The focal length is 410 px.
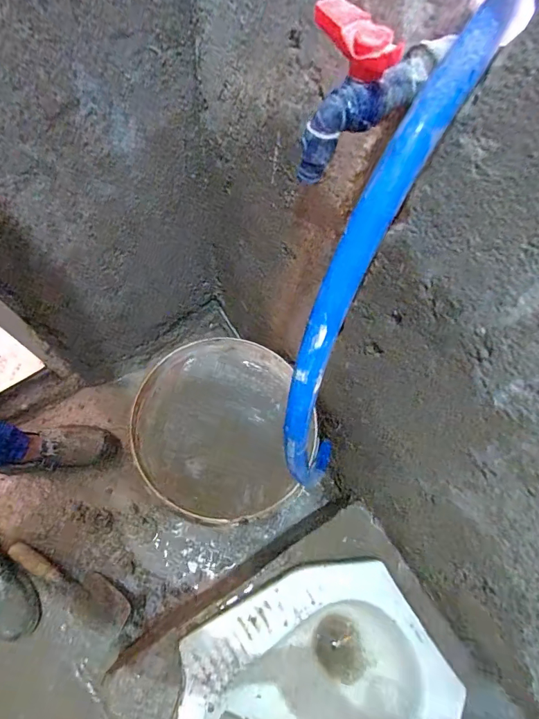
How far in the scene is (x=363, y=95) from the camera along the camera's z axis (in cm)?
23.2

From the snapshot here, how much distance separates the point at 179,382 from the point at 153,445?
0.398 feet

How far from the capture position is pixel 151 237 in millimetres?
701

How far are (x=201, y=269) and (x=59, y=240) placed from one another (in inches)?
12.30

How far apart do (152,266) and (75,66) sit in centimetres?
36.2

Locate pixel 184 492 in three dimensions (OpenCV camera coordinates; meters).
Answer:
(-0.140, 0.219, 0.655)

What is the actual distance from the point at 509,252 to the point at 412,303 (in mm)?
110

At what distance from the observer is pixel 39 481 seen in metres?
0.94

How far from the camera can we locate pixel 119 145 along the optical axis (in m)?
0.53

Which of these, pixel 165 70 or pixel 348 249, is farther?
pixel 165 70

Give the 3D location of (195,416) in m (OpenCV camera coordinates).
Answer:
(-0.135, 0.104, 0.728)

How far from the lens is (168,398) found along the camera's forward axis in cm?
71.9

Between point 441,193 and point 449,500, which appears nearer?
point 441,193

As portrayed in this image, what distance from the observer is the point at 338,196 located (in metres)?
0.39

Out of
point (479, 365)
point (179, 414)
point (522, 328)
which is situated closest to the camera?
point (522, 328)

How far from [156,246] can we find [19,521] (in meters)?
0.70

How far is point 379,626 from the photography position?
728 mm

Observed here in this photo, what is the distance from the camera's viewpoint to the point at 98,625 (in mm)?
829

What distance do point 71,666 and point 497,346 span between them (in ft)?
3.26

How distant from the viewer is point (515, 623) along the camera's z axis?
1.663 feet

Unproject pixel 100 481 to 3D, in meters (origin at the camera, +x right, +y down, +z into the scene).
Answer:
(-0.407, 0.296, 0.956)

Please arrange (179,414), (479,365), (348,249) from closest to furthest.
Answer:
(348,249) → (479,365) → (179,414)

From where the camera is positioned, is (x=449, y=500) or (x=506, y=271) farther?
(x=449, y=500)
